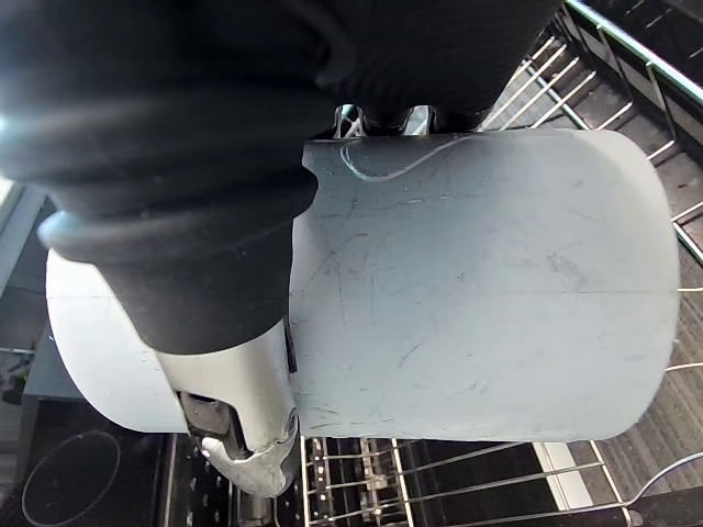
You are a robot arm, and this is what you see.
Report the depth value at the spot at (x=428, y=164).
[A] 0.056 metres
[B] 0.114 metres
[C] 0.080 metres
C
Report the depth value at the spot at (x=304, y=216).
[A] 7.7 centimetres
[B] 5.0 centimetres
A
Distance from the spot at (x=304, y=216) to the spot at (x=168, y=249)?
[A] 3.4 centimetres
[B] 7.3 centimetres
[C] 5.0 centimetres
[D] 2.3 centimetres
A
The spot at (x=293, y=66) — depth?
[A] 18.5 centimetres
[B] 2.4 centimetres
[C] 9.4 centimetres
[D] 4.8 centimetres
D
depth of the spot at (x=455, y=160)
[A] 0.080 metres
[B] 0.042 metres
A
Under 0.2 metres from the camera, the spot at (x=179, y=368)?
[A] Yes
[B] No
A
